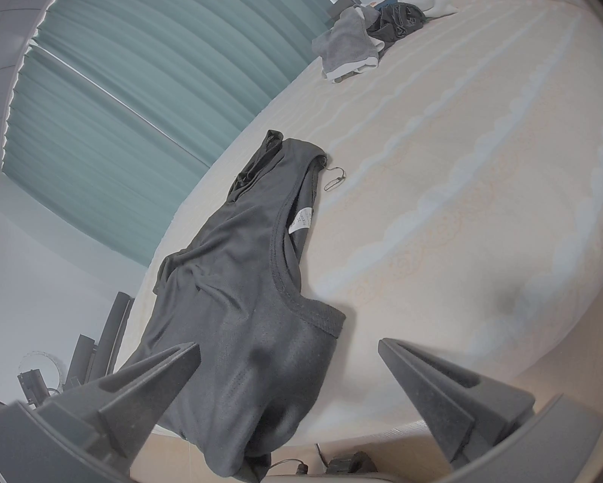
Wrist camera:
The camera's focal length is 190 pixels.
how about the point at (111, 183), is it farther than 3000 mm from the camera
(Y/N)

N

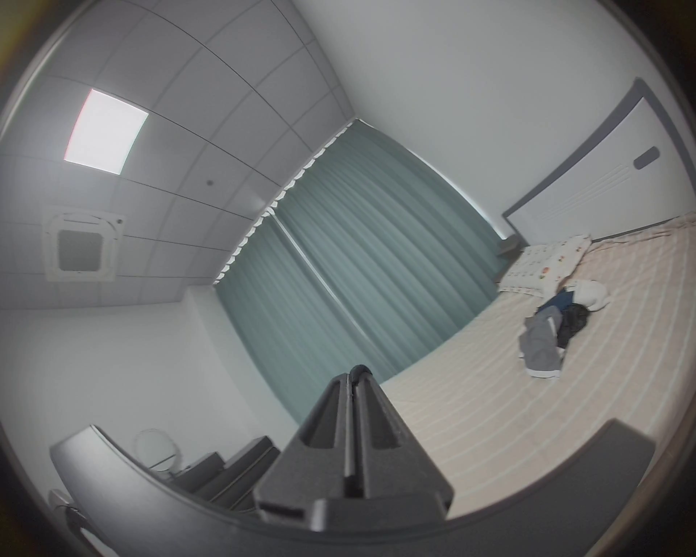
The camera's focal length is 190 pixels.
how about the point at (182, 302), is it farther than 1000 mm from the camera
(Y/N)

Y

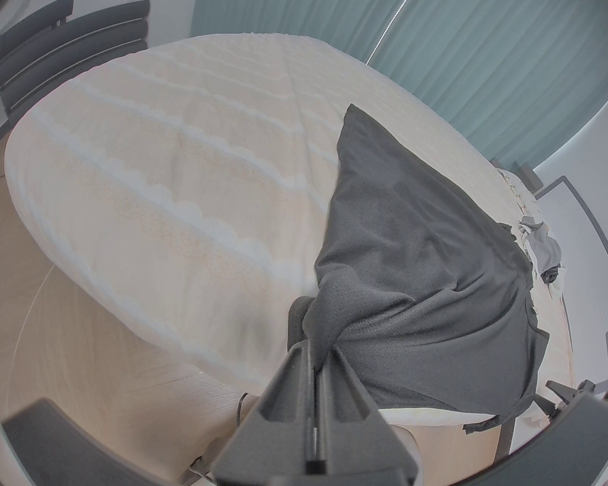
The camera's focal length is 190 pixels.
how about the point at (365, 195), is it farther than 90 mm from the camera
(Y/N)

Y

